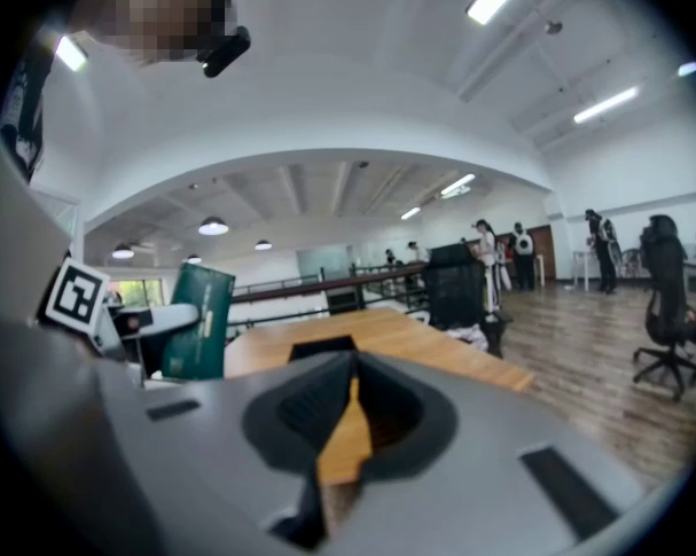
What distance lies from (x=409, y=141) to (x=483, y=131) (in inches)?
61.64

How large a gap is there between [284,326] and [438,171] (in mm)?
4993

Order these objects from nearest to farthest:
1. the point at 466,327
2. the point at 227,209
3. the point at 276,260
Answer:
1. the point at 466,327
2. the point at 227,209
3. the point at 276,260

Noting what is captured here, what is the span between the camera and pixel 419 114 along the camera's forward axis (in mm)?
1419

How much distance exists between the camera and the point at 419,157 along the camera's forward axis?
1479 millimetres

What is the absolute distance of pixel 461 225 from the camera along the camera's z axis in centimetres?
471.2

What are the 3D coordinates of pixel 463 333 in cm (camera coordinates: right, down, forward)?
(85.6, 42.2, 111.2)

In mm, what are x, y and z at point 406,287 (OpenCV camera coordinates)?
(1098, 179, 3138)

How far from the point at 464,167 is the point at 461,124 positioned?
0.690 m

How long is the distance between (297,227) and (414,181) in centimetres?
424.7

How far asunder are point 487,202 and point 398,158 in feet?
13.892

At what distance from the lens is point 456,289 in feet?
3.893

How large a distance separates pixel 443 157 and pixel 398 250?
485.1 cm

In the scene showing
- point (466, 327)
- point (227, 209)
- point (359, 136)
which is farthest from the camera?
point (227, 209)

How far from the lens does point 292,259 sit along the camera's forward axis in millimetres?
6071

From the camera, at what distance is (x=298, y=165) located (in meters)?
3.548

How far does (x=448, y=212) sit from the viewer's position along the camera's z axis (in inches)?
199.58

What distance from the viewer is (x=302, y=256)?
20.673 ft

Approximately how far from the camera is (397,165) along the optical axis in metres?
3.718

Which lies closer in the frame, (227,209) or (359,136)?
(359,136)

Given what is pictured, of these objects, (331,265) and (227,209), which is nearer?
(227,209)

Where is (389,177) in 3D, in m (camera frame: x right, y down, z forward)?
(1.128, -2.786, 4.241)

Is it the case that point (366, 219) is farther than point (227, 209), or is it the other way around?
point (366, 219)
